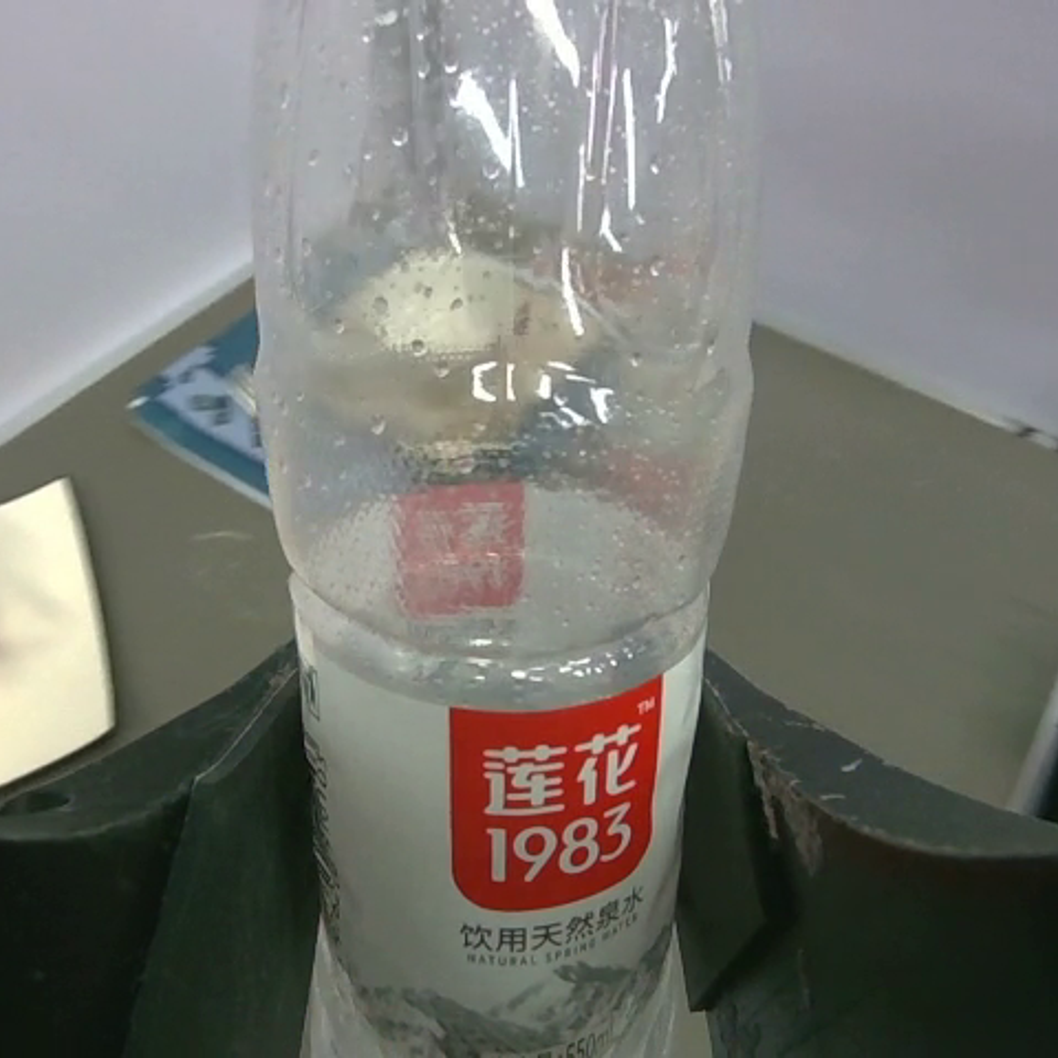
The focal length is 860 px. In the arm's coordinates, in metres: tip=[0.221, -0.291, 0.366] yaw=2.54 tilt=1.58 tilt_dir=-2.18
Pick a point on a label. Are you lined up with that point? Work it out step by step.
Label: at (497, 847)
Going straight down, the gripper lands at: (504, 1034)
Error right in the picture ≈ 0.001 m
Error up in the picture ≈ -0.049 m (measured in the arm's xy plane; from this camera angle, the point appears above the landing spot)
Picture right, in the arm's axes = (cos(yaw), sin(yaw)) = (cos(2.54), sin(2.54)) = (-0.824, 0.566)
Picture up, in the arm's axes = (-sin(yaw), cos(yaw)) = (-0.566, -0.824)
Move = error right × picture right + error up × picture up = 0.001 × (-0.824, 0.566) + (-0.049) × (-0.566, -0.824) = (0.027, 0.041) m
Goal = tip + move = (0.221, -0.291) + (0.027, 0.041) = (0.248, -0.250) m
Length of the move = √(0.027² + 0.041²) = 0.049 m
Lined up (within 0.02 m)? 0.049 ≥ 0.02, so no
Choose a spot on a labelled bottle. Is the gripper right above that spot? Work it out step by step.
Labelled bottle: at (527, 816)
Going straight down, the gripper lands at: (504, 1034)
Error right in the picture ≈ 0.004 m
Error up in the picture ≈ -0.047 m (measured in the arm's xy plane; from this camera angle, the point appears above the landing spot)
Picture right, in the arm's axes = (cos(yaw), sin(yaw)) = (cos(2.54), sin(2.54)) = (-0.824, 0.566)
Picture up, in the arm's axes = (-sin(yaw), cos(yaw)) = (-0.566, -0.824)
Move = error right × picture right + error up × picture up = 0.004 × (-0.824, 0.566) + (-0.047) × (-0.566, -0.824) = (0.023, 0.041) m
Goal = tip + move = (0.221, -0.291) + (0.023, 0.041) = (0.244, -0.250) m
Length of the move = √(0.023² + 0.041²) = 0.047 m
Lined up (within 0.02 m)? 0.047 ≥ 0.02, so no
